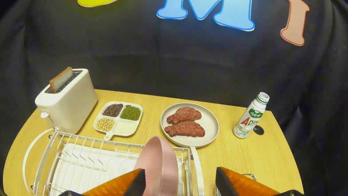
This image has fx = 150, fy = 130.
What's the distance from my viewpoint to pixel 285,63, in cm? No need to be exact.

~48 cm

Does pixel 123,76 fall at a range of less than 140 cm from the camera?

yes

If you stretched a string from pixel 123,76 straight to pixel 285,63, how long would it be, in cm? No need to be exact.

~73 cm

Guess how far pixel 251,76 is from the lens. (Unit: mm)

~551 mm

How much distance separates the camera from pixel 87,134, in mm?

~425 mm

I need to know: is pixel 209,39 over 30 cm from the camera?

yes

